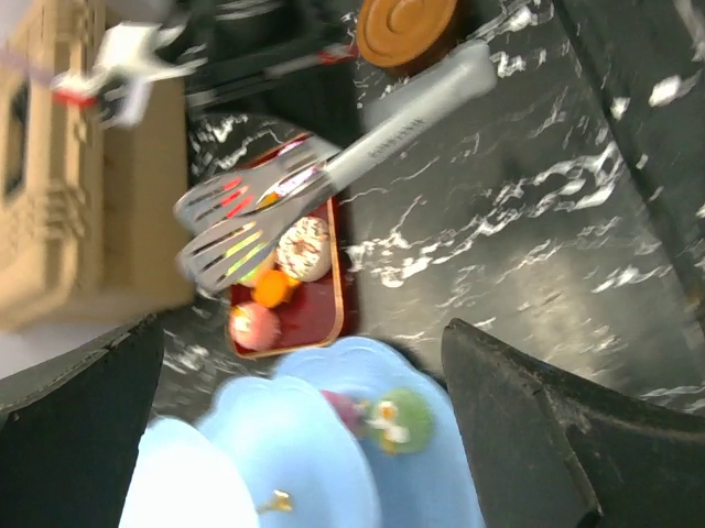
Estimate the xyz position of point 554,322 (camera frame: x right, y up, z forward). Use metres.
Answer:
(0.155, -0.046, 0.382)

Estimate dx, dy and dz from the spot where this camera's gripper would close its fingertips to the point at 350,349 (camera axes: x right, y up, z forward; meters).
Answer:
(0.014, -0.064, 0.315)

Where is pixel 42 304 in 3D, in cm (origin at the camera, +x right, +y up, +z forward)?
(-35.5, -4.6, 51.1)

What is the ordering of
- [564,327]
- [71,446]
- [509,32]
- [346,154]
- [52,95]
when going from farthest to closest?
[52,95], [509,32], [564,327], [346,154], [71,446]

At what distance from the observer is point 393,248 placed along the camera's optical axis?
18.66 inches

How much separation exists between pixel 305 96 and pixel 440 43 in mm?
217

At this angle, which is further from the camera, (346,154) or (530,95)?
(530,95)

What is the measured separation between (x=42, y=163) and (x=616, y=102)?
1.845ft

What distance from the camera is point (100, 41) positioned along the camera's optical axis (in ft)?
1.870

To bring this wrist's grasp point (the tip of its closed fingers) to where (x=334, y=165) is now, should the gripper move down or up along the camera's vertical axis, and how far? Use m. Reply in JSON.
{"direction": "up", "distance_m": 0.081}

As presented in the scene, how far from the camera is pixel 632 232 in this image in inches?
14.28

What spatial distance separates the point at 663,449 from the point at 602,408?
21mm

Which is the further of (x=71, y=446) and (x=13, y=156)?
(x=13, y=156)

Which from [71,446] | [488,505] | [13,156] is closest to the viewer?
[71,446]

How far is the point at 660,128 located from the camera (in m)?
0.365

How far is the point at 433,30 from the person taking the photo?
0.449 m

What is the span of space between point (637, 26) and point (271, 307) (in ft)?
1.387

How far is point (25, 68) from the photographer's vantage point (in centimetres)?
57.4

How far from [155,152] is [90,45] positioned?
147 millimetres

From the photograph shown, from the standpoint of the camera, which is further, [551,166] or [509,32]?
[509,32]

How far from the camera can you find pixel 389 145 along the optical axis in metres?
0.307

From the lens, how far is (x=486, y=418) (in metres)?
0.117

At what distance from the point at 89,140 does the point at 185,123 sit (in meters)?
0.194

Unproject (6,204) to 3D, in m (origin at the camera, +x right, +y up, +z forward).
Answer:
(-0.416, 0.072, 0.533)

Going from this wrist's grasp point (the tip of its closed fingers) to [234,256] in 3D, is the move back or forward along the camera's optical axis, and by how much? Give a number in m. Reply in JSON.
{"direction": "forward", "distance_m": 0.150}

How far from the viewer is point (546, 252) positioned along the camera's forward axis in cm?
39.3

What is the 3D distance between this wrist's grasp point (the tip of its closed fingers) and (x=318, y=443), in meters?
0.195
